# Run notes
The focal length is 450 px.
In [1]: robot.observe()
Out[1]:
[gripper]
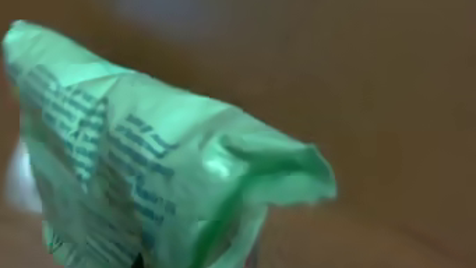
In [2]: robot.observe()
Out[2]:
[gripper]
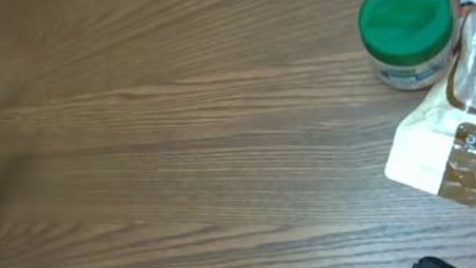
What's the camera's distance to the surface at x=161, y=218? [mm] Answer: Approx. 487 millimeters
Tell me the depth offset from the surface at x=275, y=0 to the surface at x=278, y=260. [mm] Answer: Approx. -68 millimeters
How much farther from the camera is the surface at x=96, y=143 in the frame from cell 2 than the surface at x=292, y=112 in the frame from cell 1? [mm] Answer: 78 millimeters
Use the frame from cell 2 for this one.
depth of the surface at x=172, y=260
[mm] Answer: Approx. 469 millimeters
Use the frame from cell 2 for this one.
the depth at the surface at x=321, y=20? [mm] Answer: Approx. 466 millimeters
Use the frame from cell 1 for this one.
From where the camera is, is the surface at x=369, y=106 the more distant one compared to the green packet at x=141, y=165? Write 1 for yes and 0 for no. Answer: 1
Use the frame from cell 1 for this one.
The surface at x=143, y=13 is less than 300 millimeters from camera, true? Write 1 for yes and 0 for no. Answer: 0
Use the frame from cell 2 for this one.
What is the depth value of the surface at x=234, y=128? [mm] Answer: Approx. 477 millimeters
